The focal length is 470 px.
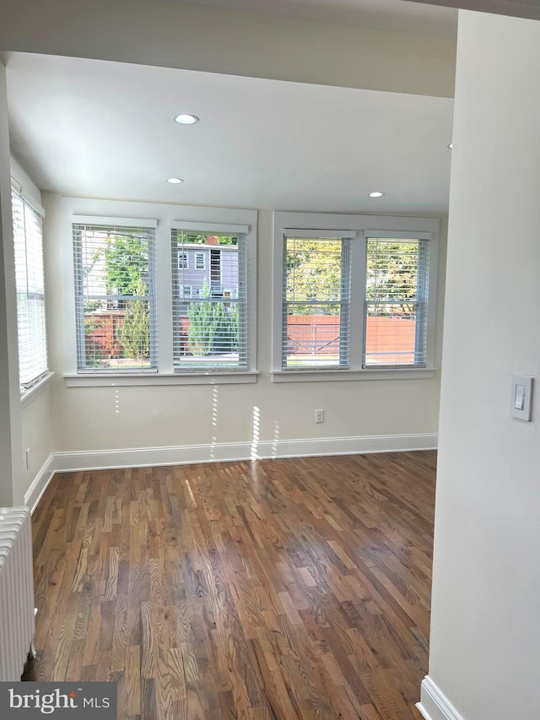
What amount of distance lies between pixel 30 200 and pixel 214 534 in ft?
8.78

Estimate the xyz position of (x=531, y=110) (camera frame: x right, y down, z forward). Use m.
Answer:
(0.68, -0.65, 1.22)

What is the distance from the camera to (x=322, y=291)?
4.59 meters

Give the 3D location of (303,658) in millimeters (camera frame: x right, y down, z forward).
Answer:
(136, 1215, 1909)

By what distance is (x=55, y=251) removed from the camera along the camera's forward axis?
156 inches

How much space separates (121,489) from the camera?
372cm

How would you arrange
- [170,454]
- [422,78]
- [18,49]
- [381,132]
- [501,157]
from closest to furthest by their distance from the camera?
[501,157]
[18,49]
[422,78]
[381,132]
[170,454]

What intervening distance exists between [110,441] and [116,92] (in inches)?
117

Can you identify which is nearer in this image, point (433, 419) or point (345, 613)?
point (345, 613)

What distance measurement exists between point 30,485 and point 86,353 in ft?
4.11

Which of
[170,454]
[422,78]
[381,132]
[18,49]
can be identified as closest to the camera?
[18,49]

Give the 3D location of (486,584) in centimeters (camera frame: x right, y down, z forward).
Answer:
(65, 67, 140)

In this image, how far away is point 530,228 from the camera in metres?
1.22

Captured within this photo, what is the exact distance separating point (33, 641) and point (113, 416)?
7.96ft

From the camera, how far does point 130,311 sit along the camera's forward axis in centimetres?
420

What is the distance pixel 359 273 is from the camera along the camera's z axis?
15.2ft

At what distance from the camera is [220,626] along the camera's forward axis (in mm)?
2105

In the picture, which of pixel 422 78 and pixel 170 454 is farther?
pixel 170 454

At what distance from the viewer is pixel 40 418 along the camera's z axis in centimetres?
366

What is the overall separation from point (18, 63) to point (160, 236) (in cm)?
230

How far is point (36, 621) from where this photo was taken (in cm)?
212

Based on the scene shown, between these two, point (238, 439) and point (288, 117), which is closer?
point (288, 117)

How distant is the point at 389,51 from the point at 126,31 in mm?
1155
